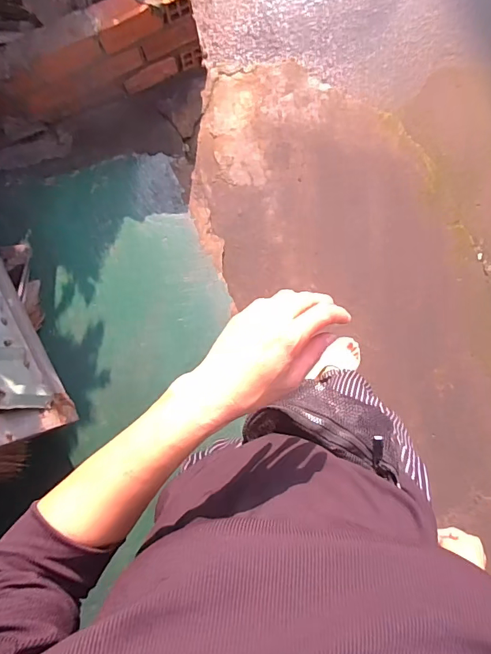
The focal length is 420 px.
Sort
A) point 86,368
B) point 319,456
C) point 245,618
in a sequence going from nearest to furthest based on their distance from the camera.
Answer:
1. point 245,618
2. point 319,456
3. point 86,368

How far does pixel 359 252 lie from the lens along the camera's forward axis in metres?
1.43

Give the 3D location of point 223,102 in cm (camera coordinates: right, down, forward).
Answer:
(-7.0, -79.2, 154.6)

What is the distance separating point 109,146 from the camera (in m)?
1.47

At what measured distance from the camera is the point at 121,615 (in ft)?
0.62

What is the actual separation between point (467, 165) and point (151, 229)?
1.18 meters

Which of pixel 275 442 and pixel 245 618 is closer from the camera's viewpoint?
pixel 245 618

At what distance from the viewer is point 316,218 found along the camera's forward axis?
1.45 meters

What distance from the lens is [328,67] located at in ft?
5.20

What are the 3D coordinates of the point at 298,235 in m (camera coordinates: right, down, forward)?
(0.190, -0.315, 1.463)

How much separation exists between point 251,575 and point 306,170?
4.712 ft

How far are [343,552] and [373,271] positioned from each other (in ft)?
4.29

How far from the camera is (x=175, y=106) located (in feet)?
4.94

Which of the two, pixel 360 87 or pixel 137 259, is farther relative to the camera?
pixel 360 87

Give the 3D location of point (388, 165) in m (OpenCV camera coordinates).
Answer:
(0.498, -0.554, 1.442)

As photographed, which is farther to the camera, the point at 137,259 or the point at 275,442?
the point at 137,259

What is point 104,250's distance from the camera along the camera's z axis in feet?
4.58

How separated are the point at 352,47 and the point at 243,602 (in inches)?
73.82

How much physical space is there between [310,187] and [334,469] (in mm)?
1235

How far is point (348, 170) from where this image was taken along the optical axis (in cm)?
143.3

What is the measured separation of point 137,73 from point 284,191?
0.59 metres

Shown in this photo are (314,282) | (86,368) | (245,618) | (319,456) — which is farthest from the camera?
(314,282)

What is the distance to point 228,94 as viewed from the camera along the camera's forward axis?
1.56 meters
